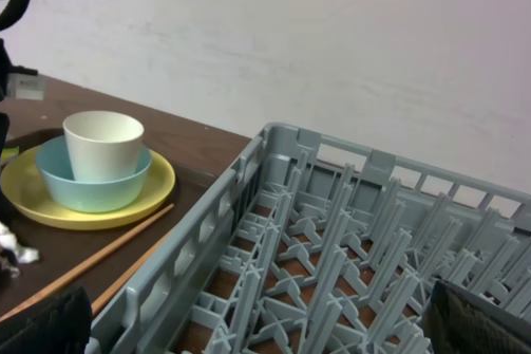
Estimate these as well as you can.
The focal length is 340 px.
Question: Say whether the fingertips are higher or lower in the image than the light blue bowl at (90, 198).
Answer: Lower

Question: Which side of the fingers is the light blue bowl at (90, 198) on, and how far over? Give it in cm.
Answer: Left 17 cm

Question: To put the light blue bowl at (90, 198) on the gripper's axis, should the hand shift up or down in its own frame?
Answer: Down

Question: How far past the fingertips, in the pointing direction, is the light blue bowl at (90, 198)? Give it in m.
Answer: 0.24 m

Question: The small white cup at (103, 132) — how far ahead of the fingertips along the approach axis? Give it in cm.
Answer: 29 cm

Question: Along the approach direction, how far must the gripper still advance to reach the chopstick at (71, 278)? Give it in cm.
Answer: 16 cm

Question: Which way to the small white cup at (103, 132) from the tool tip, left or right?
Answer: Left

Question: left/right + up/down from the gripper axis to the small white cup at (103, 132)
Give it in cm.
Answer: Left 16 cm / down 3 cm

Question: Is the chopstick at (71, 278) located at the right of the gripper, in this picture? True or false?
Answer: False

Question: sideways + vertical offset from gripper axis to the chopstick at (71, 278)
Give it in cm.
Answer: Left 15 cm / down 12 cm

